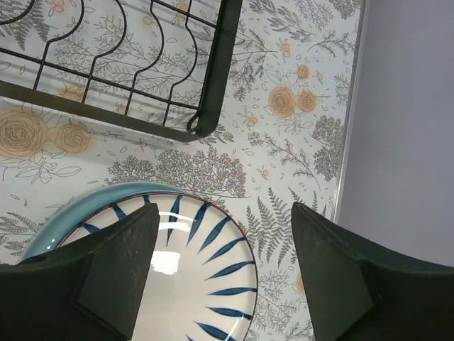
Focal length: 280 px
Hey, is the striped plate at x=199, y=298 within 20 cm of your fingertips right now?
yes
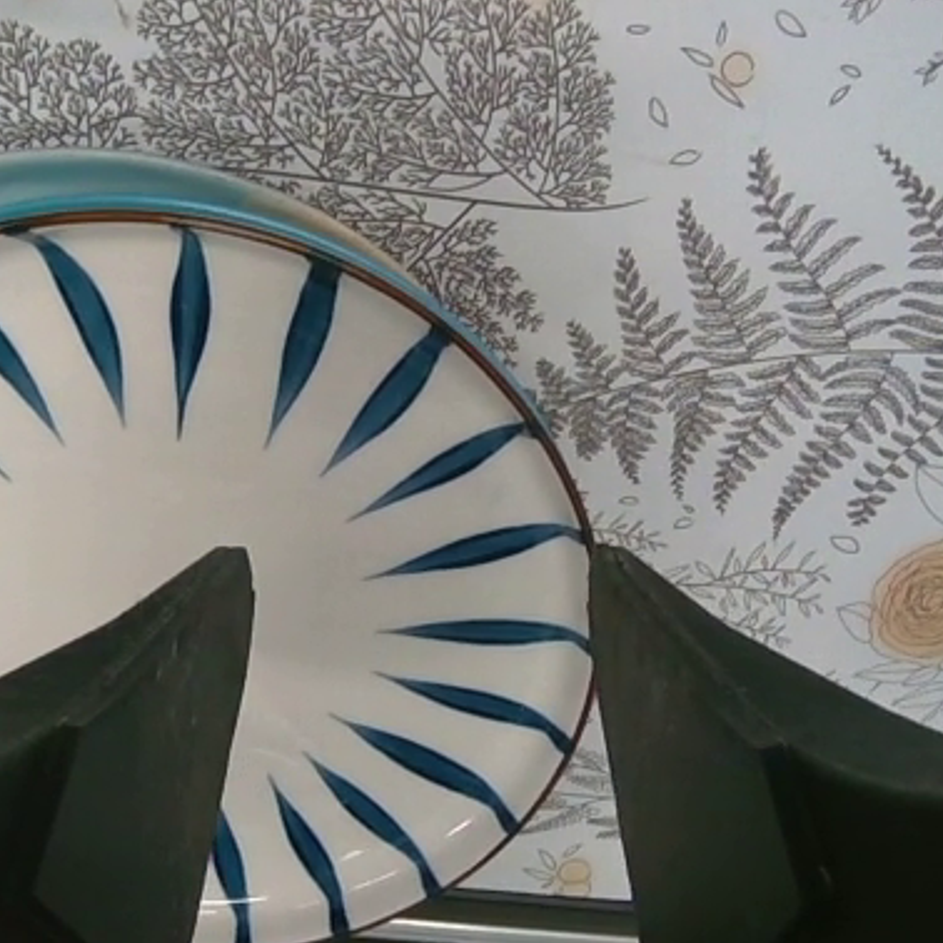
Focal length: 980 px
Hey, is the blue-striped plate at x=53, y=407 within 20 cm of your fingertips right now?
yes
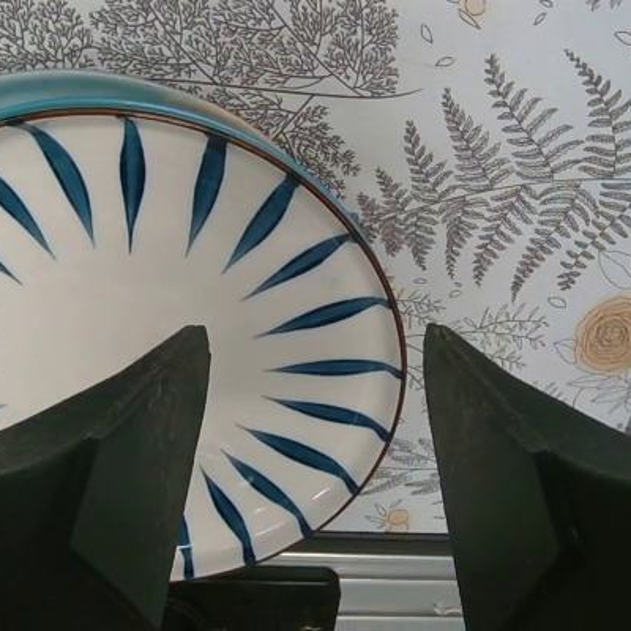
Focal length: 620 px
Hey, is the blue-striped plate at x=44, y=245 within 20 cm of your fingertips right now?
yes
